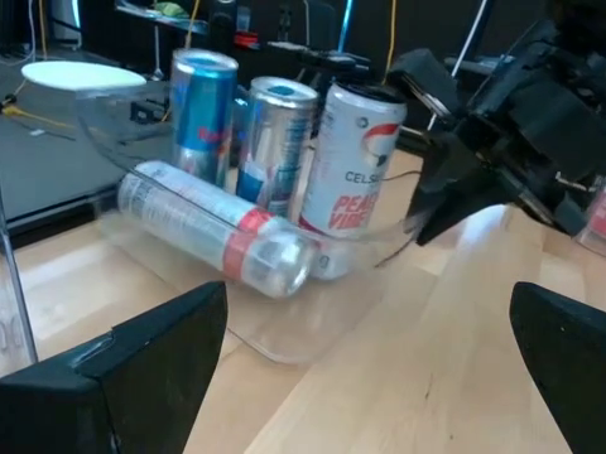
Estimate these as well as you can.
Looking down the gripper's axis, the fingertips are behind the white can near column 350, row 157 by 200 mm.
